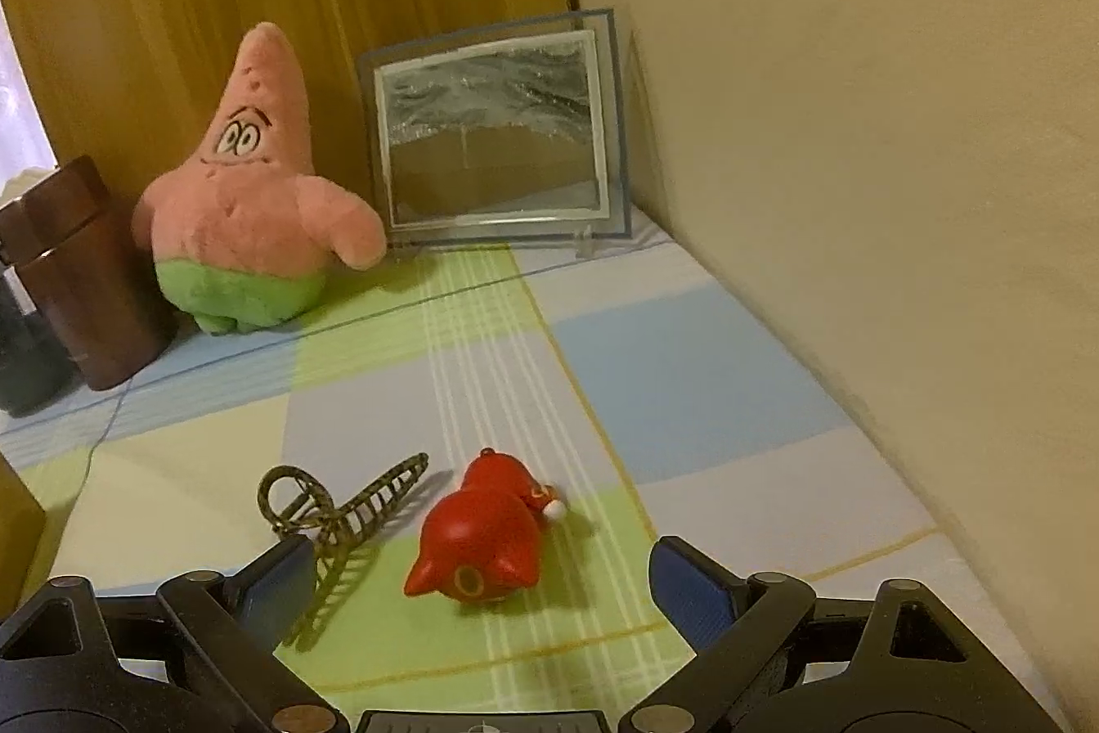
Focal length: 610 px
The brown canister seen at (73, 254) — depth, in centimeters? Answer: 41.9 centimeters
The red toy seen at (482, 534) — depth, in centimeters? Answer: 21.7 centimeters
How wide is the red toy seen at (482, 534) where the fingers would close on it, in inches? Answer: 1.8 inches
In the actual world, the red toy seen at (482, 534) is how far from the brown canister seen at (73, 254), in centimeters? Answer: 43.1 centimeters
